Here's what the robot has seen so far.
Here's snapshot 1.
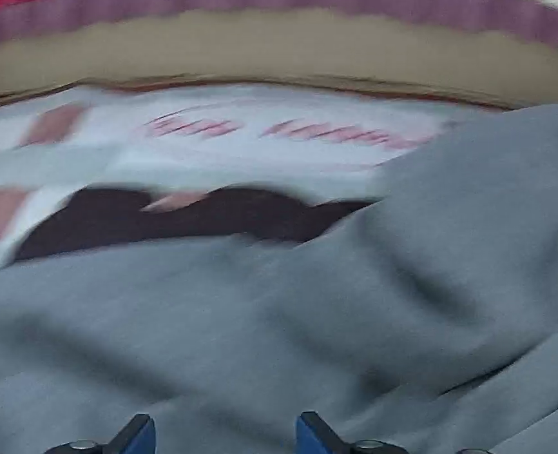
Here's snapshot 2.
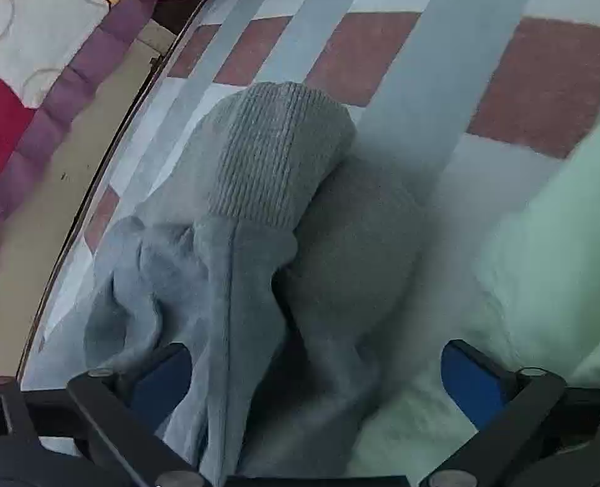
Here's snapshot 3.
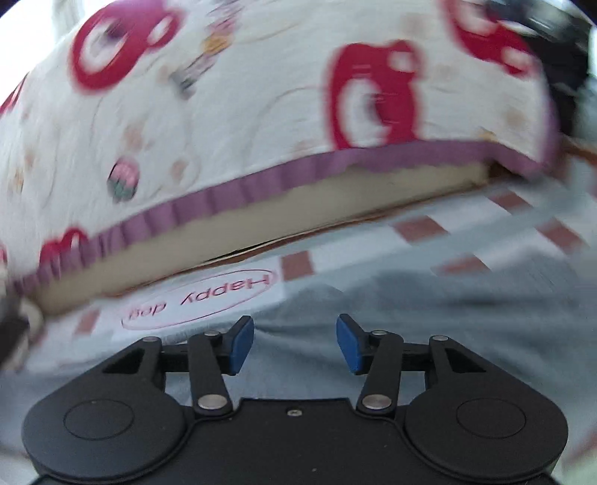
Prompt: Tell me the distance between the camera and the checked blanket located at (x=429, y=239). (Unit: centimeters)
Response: The range from the camera to the checked blanket located at (x=429, y=239) is 36.3 centimeters.

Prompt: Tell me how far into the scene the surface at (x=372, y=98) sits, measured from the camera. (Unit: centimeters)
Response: Along the camera's viewing axis, the surface at (x=372, y=98) is 35.4 centimeters out.

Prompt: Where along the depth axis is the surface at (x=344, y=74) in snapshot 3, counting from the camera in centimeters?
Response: In camera coordinates, the surface at (x=344, y=74) in snapshot 3 has a depth of 34.0 centimeters.

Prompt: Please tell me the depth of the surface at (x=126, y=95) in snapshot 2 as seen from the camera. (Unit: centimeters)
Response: The camera sees the surface at (x=126, y=95) in snapshot 2 at a depth of 51.1 centimeters.

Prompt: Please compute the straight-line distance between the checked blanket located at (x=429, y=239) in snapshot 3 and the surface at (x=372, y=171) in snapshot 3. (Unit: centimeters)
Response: The 3D distance between the checked blanket located at (x=429, y=239) in snapshot 3 and the surface at (x=372, y=171) in snapshot 3 comes to 13.6 centimeters.

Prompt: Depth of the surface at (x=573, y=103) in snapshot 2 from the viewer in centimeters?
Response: Measured from the camera, the surface at (x=573, y=103) in snapshot 2 is 13.6 centimeters away.

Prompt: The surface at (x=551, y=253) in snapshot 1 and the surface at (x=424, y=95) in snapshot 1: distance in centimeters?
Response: Measured in 3D, the distance from the surface at (x=551, y=253) in snapshot 1 to the surface at (x=424, y=95) in snapshot 1 is 25.4 centimeters.

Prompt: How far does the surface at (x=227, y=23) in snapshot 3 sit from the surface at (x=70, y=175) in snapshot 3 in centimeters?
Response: The distance separating the surface at (x=70, y=175) in snapshot 3 and the surface at (x=227, y=23) in snapshot 3 is roughly 37.1 centimeters.

